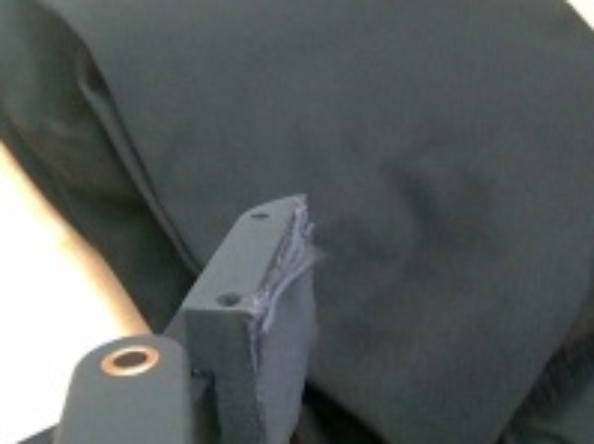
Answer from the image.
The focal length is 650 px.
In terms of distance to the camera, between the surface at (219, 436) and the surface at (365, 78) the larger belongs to the surface at (365, 78).
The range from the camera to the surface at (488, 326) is 8.9 inches.
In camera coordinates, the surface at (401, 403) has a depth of 7.9 inches.
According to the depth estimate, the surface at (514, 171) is 10.8 inches from the camera.
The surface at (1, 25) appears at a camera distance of 9.6 inches.
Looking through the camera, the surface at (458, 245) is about 9.6 inches away.
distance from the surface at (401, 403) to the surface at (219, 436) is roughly 5.3 inches
